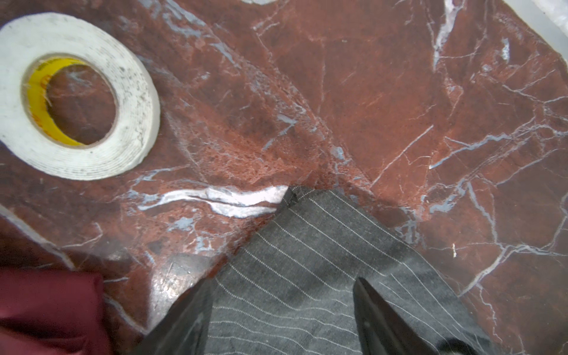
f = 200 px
Give me the range from the camera to the tape roll @ (48, 41). Tell me briefly.

Estimated at 9.3 centimetres.

Which way to the tape roll @ (48, 41) from the tool tip, left or right? Tell me briefly.

Left, as far as I can tell.

In this camera frame, is the tape roll @ (48, 41) above or below where the gripper is pointing, i.e. should it move up or down? Answer in a sentence.

I'd say up.

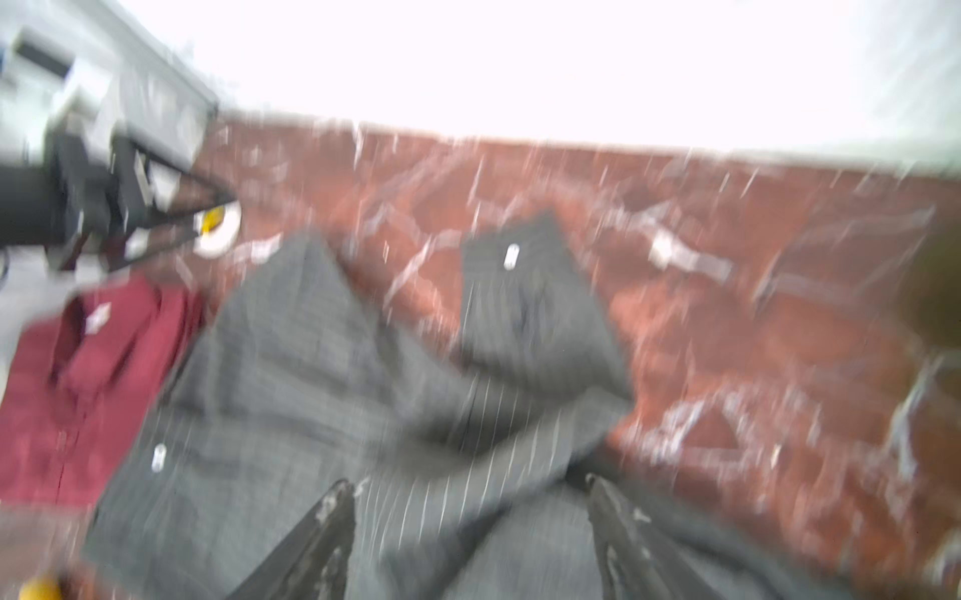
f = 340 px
Give me the range from the camera to the charcoal pinstriped cloth shirt @ (308, 396). Tell me briefly.

Estimated at 34.1 centimetres.

Which way to the charcoal pinstriped cloth shirt @ (308, 396) from the tool tip, left or right? Tell me briefly.

Left, as far as I can tell.

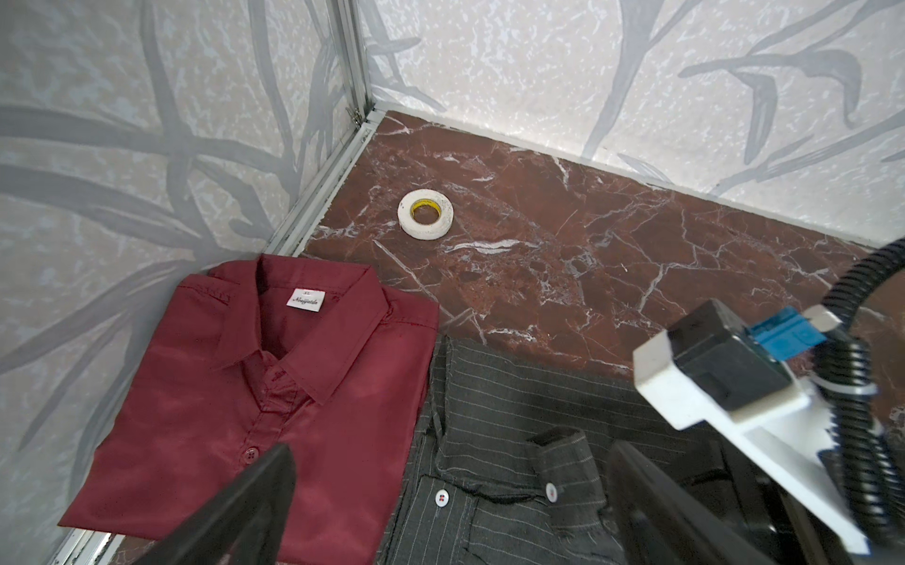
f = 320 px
Give me the range from the camera to the maroon shirt @ (256, 373). Tell me briefly.

Estimated at 30.4 centimetres.

Which way to the charcoal pinstriped cloth shirt @ (520, 426) from the tool tip, left or right? Tell me briefly.

Right, as far as I can tell.

